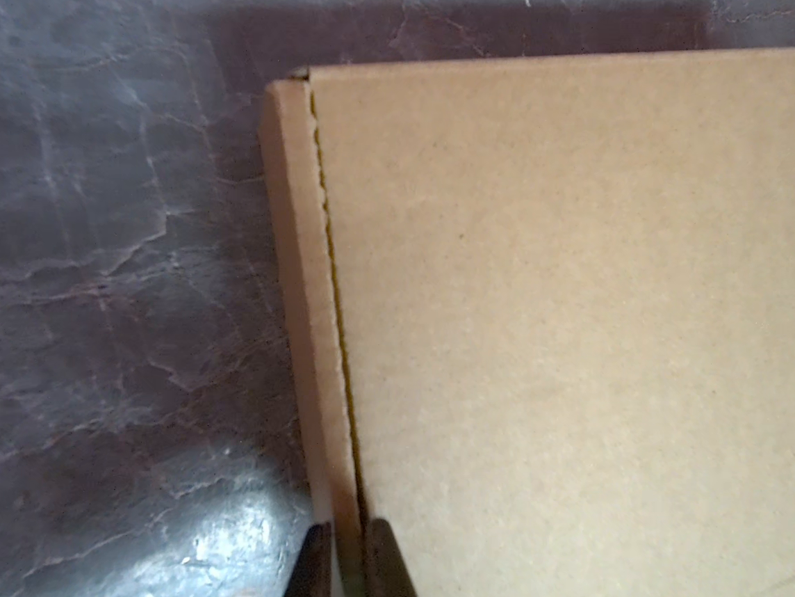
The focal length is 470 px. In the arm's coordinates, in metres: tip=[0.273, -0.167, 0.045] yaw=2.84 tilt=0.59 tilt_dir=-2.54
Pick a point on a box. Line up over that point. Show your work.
Box: at (625, 337)
Spot straight below the gripper: (288, 474)
Error right in the image ≈ 0.074 m
Error up in the image ≈ 0.038 m
Image right, in the arm's axes = (cos(yaw), sin(yaw)) = (cos(2.84), sin(2.84)) = (-0.955, 0.297)
Image up, in the arm's axes = (-sin(yaw), cos(yaw)) = (-0.297, -0.955)
Move = error right * image right + error up * image up = 0.074 * (-0.955, 0.297) + 0.038 * (-0.297, -0.955) = (-0.082, -0.014) m
Target = tip + move = (0.273, -0.167) + (-0.082, -0.014) = (0.191, -0.181) m
Length of the move = sqrt((-0.082)^2 + (-0.014)^2) = 0.083 m
Already lined up (within 0.02 m)? 0.083 >= 0.02, so no
